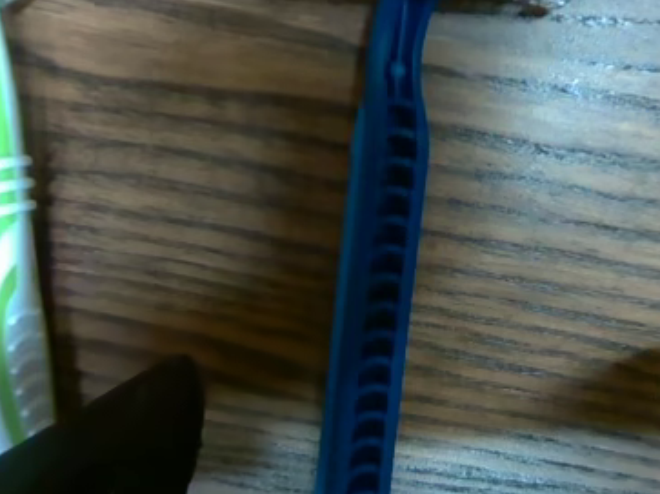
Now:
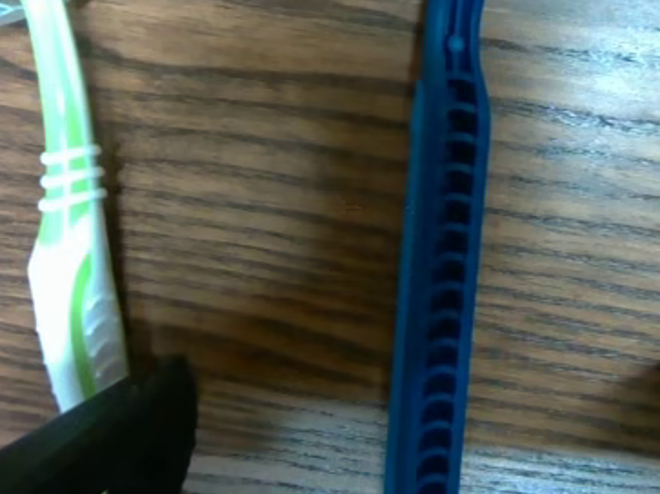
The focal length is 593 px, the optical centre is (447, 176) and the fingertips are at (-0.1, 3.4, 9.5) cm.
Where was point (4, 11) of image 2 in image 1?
out of view
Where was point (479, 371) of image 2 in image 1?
[412, 388]
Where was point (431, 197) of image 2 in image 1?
[369, 218]
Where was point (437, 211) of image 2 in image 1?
[374, 233]
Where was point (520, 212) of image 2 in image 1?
[457, 234]
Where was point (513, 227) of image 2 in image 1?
[449, 249]
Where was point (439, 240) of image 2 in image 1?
[375, 261]
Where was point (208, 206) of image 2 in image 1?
[144, 220]
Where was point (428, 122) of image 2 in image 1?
[368, 146]
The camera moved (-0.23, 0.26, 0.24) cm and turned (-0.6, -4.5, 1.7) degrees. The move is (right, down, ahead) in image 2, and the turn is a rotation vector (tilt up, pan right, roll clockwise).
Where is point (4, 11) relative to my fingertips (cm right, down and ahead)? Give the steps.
In image 1: out of view, so can't triangulate
Depth by eye ≈ 8.5 cm
Right of the camera = (x − centre x) × depth ÷ focal length = (4 − 447) × 8.5 ÷ 593 = -6.3 cm
Down from the camera = (y − centre y) × depth ÷ focal length = (11 − 176) × 8.5 ÷ 593 = -2.4 cm
Offset = (right, down, depth) − fingertips = (-6.3, -2.4, 8.5) − (-0.1, 3.4, 9.5) = (-6.2, -5.8, -1.0) cm
Would the fingertips close on that exact spot? no
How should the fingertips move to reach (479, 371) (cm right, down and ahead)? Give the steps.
In image 1: (412, 388)
Lens distortion: small
Without the rotation = (412, 388) rotated by (0.6, 4.5, -1.7) degrees = (465, 381)
Parallax in x = 465 − 479 = -14 px
Pixels from centre = 465 − 447 = 18 px
Depth = (focal length × move right − pixels from centre × move ahead) ÷ parallax = (593 × (-0.23) − 18 × 0.24) ÷ (-14) = (-136.39 − 4.32) ÷ (-14) = -140.71 ÷ (-14) = 10.1 cm
Right of the camera = (x − centre x) × depth ÷ focal length = (479 − 447) × 10.1 ÷ 593 = 0.5 cm
Down from the camera = (y − centre y) × depth ÷ focal length = (371 − 176) × 10.1 ÷ 593 = 3.3 cm
Offset = (right, down, depth) − fingertips = (0.5, 3.3, 10.1) − (-0.1, 3.4, 9.5) = (0.6, -0.1, 0.6) cm
Would the fingertips close on that exact spot? yes
